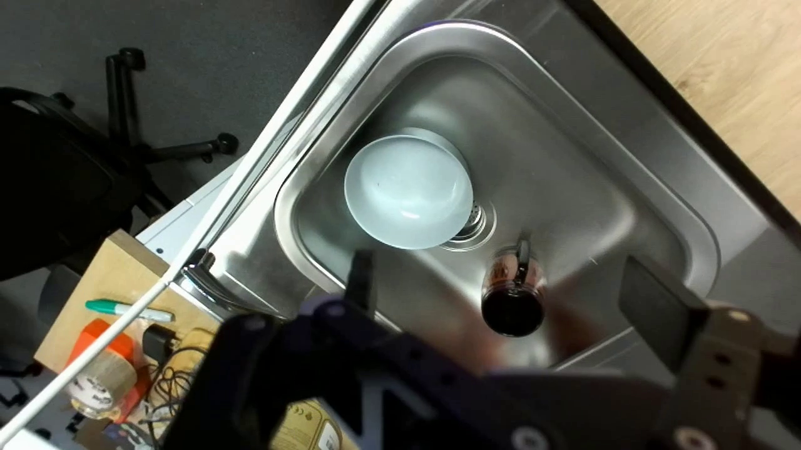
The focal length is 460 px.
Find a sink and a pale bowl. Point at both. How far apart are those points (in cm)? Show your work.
Sink: pixel (538, 144), depth ≈ 62.3 cm
Pale bowl: pixel (408, 190), depth ≈ 69.3 cm
Gap in the image plane ≈ 18.4 cm
Depth gap = 69.3 − 62.3 = 7.0 cm
Straight-line distance = √(gap in the image plane² + depth gap²) = √(18.4² + 7.0²) = 19.7 cm
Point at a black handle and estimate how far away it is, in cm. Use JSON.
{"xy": [523, 259], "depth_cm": 67.4}
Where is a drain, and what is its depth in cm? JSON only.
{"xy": [477, 220], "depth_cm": 70.0}
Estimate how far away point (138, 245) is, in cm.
69.6
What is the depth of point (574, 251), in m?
0.694
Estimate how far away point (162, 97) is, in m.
1.409
